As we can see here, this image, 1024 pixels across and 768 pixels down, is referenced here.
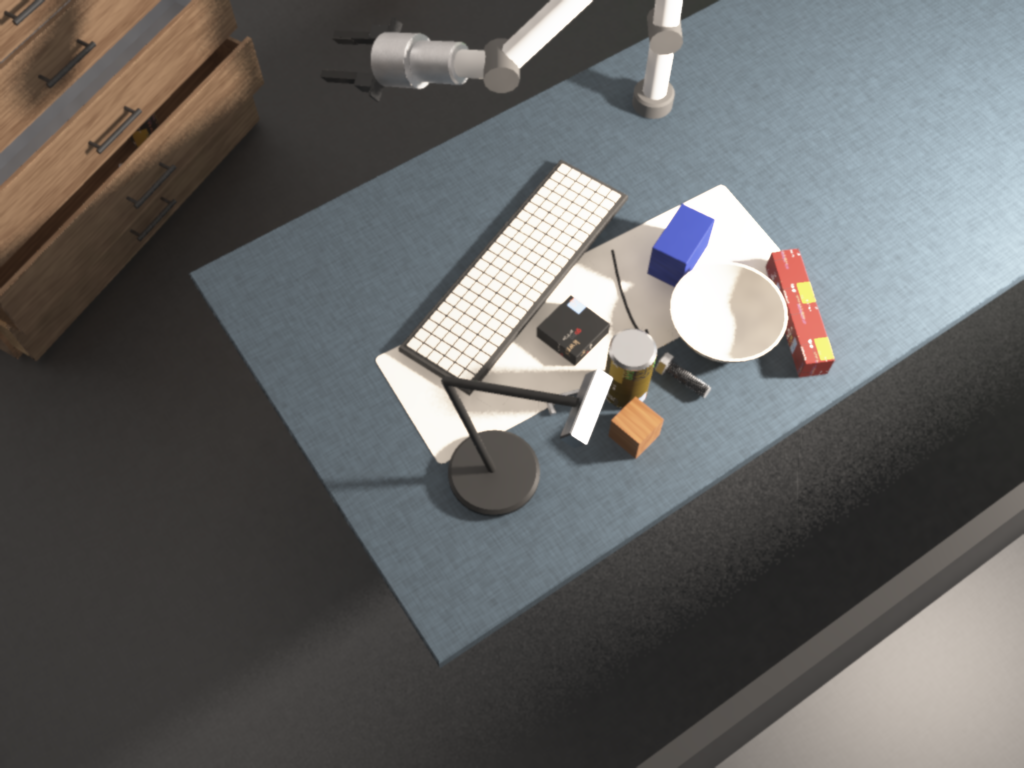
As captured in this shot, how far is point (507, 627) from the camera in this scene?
201.2 cm

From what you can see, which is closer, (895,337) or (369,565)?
(895,337)

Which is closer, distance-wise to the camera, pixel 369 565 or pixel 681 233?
pixel 681 233

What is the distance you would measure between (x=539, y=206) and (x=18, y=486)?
1222 mm

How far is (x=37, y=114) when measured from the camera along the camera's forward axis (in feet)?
6.531

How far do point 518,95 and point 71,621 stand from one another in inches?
61.31

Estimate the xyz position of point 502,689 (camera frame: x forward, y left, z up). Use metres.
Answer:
(1.958, 0.017, -0.558)

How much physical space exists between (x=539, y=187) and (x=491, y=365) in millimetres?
334

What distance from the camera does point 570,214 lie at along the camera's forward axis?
5.554 ft

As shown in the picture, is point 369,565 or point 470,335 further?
point 369,565

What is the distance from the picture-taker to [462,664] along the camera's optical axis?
1979 millimetres

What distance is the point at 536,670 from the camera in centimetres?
197.5

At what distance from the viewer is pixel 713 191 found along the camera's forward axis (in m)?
1.736

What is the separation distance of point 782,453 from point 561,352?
788 mm

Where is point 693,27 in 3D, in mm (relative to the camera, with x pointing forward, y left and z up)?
(1909, -323, 635)

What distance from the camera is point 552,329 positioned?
1581mm

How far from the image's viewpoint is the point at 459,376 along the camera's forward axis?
1560 mm
